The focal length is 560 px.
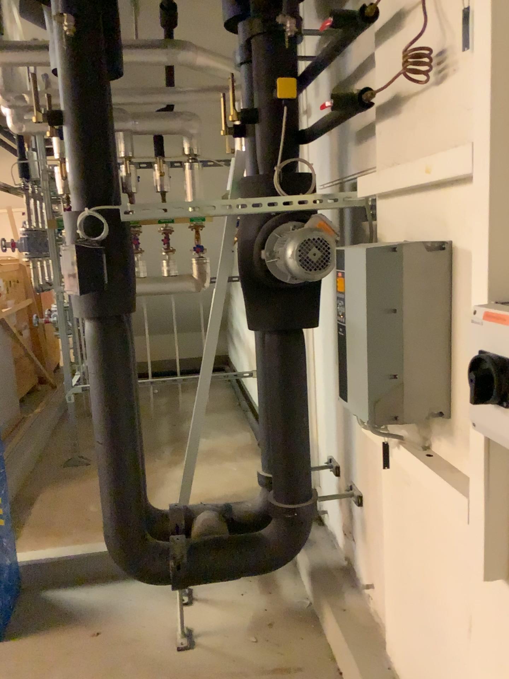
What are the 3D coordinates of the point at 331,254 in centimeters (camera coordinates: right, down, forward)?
(22, -21, 155)

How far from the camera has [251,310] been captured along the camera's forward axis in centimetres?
204

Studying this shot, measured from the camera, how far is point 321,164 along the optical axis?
6.90 feet

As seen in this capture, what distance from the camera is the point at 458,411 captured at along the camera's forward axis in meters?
1.28

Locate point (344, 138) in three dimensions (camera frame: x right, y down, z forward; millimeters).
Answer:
(327, -695, 2016)

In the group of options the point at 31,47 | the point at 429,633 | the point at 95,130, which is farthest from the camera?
the point at 31,47

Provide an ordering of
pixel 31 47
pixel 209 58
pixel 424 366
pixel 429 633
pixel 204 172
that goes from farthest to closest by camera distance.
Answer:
pixel 204 172 > pixel 209 58 > pixel 31 47 > pixel 429 633 > pixel 424 366

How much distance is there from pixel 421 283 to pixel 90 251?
44.0 inches

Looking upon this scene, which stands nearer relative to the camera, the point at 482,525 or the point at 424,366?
the point at 482,525

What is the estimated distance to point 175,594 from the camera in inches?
97.0

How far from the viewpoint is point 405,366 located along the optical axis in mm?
1303

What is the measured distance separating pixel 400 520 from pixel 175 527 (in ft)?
3.19

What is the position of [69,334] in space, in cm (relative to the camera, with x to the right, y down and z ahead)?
(-126, 1, 385)

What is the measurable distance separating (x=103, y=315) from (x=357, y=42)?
48.2 inches

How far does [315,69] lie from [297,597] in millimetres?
2080

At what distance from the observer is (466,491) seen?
1.19 metres

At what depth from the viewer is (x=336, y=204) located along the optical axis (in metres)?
2.09

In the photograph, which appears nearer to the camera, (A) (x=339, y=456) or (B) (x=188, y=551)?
(B) (x=188, y=551)

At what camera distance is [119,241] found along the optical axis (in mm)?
1806

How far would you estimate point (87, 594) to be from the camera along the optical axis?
2.48 m

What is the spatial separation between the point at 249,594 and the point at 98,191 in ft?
5.79

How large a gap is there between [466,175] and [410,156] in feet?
1.20

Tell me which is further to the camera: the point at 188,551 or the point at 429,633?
the point at 188,551
